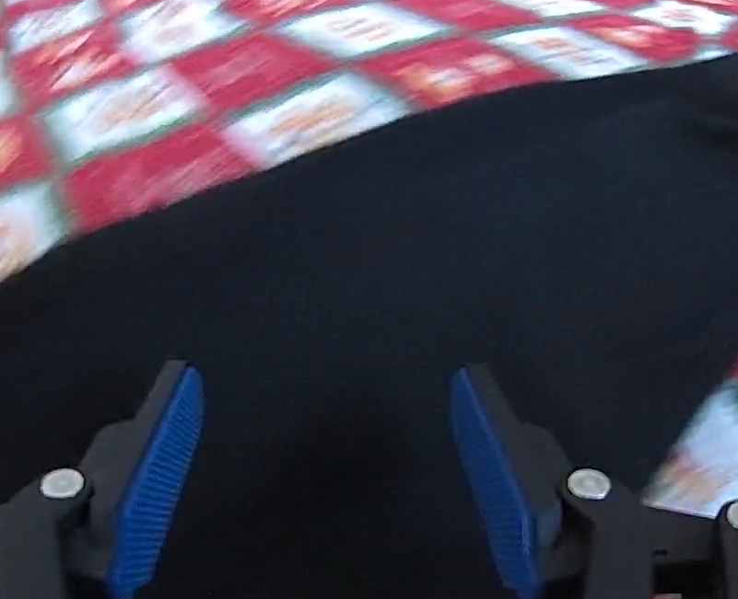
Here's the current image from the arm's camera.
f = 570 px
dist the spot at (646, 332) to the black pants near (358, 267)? 9.5 centimeters
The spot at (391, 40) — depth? 32.9 centimeters
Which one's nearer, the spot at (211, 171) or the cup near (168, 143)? not visible
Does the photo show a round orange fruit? no
